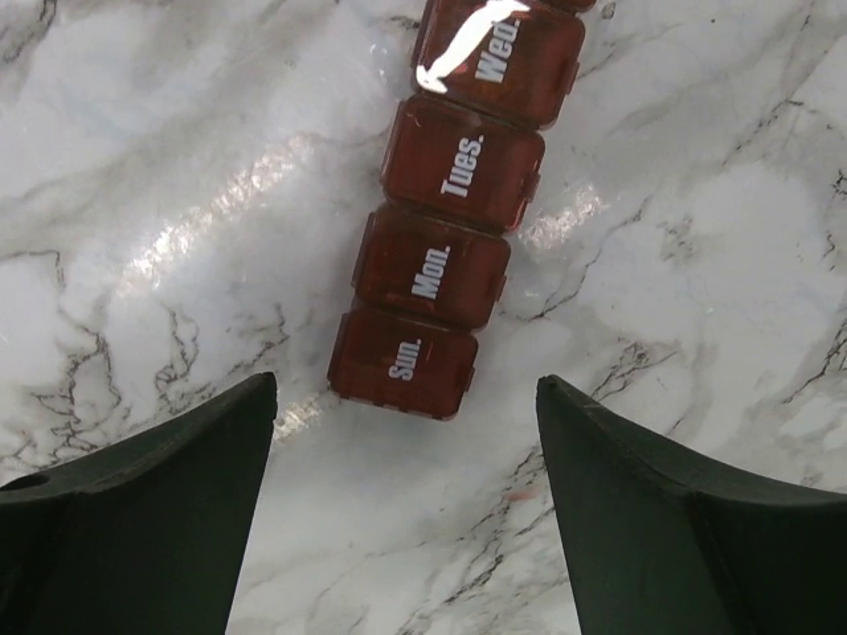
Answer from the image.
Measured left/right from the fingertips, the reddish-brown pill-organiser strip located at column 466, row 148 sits 1.6 centimeters right.
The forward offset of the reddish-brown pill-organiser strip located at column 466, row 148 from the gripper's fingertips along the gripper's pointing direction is 3.8 centimeters.
